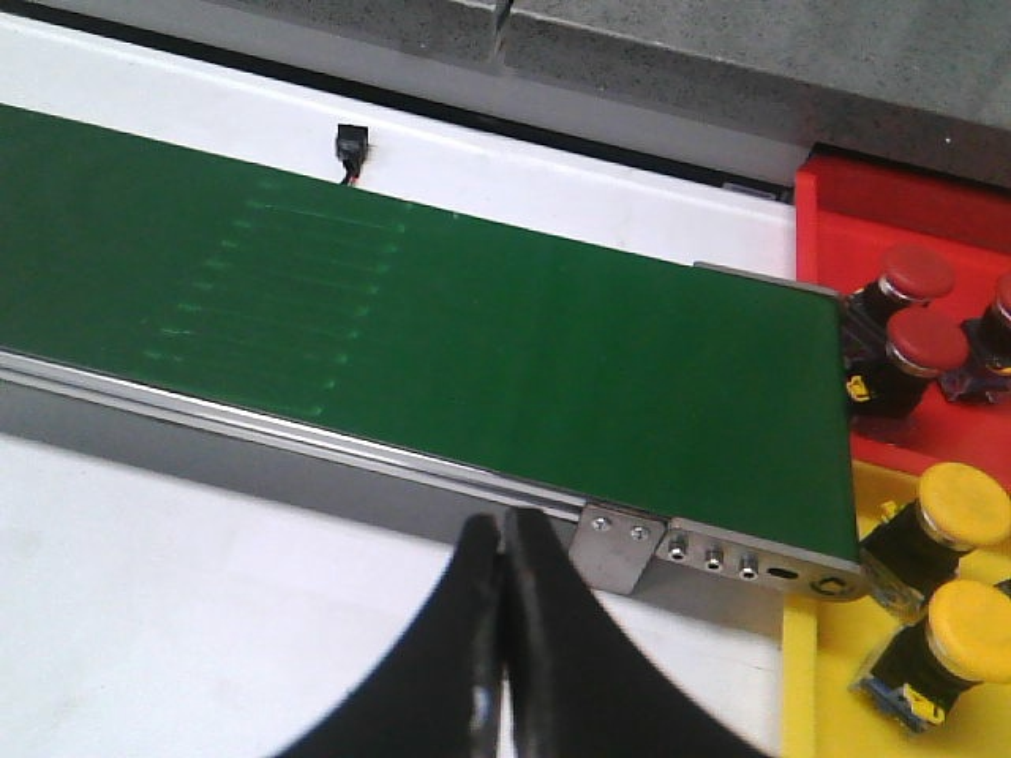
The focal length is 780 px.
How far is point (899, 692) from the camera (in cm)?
31.4
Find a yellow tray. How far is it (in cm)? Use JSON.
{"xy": [830, 722], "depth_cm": 33.0}
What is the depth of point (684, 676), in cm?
33.8
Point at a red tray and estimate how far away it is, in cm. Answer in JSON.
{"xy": [858, 209], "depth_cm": 54.0}
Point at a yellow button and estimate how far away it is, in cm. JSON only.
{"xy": [964, 501], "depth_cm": 31.6}
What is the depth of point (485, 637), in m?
0.081
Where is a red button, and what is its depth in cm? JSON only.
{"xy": [918, 272], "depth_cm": 40.1}
